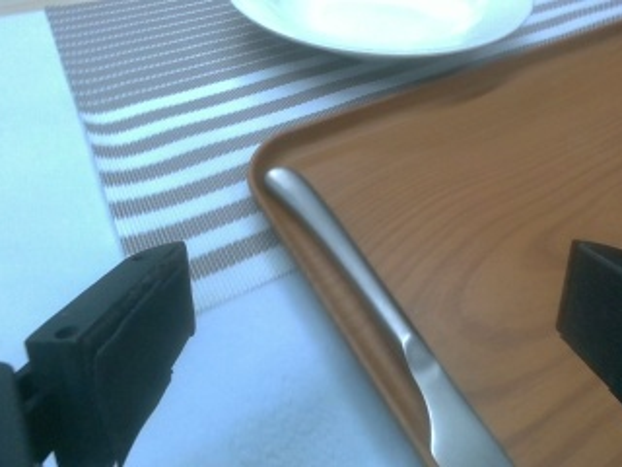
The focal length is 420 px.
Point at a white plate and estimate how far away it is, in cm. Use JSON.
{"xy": [378, 28], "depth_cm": 30.5}
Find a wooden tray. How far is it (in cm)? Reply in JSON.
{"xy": [570, 143], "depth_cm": 23.6}
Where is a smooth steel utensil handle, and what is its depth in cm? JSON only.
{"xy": [463, 444], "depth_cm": 14.0}
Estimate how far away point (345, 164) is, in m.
0.218
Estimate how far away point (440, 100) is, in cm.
25.5
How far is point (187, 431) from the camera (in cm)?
14.3
